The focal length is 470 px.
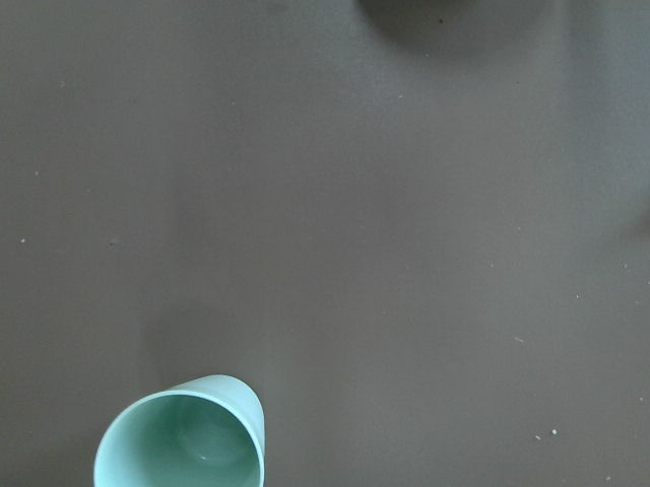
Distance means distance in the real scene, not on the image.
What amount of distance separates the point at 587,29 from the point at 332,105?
178 mm

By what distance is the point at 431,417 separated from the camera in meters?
0.295

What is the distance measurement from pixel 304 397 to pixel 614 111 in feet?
0.902

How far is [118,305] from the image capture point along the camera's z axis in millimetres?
300

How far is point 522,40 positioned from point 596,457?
273mm

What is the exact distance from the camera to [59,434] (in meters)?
0.295

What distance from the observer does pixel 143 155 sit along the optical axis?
1.006 feet

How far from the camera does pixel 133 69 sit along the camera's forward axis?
0.311 meters

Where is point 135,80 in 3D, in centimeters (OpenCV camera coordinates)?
(-12.6, -10.7, 31.0)

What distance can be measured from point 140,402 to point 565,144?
29.3 centimetres

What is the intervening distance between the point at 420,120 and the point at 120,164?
199mm

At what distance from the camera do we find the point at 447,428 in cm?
29.5

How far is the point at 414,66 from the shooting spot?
1.018 ft

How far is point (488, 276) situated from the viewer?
0.301 m

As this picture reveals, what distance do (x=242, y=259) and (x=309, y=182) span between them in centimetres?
6.6

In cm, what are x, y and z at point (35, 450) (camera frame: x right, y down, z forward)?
(-18.4, 13.2, 29.4)

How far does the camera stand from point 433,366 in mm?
297

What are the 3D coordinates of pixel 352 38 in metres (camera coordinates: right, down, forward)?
(0.018, -0.136, 0.312)
